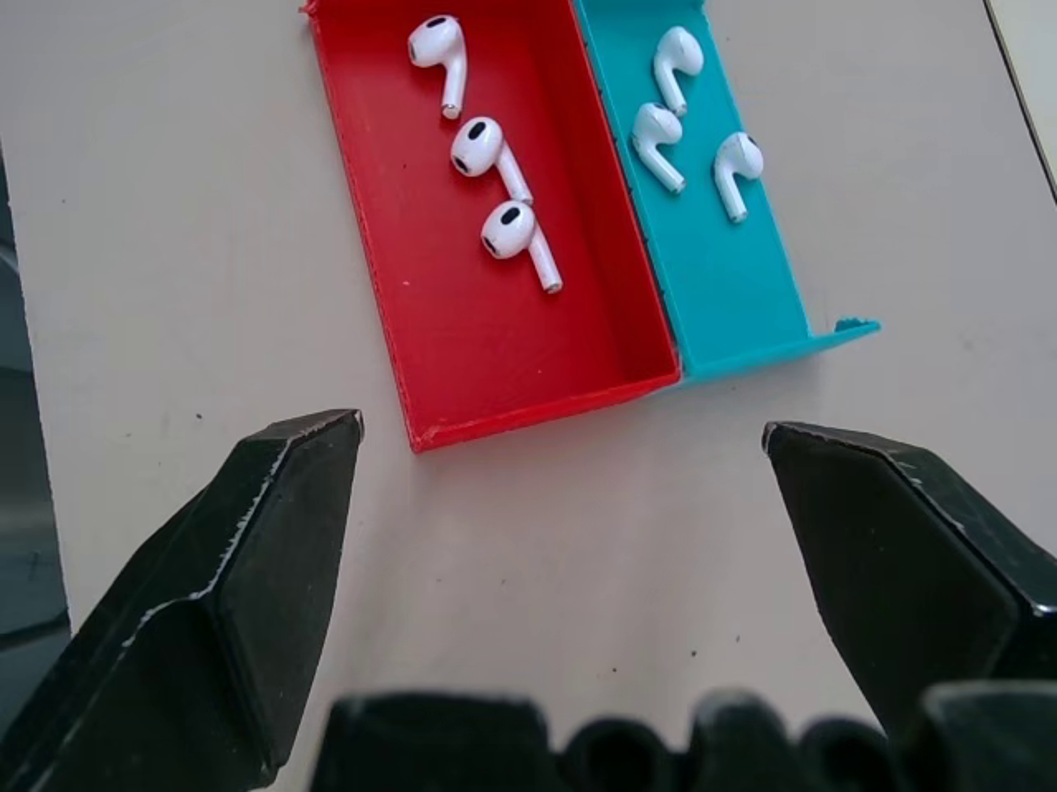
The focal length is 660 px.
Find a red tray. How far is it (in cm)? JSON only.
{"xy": [492, 355], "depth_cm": 19.2}
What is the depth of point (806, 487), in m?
0.09
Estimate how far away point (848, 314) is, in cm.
23.2
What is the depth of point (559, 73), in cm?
20.5
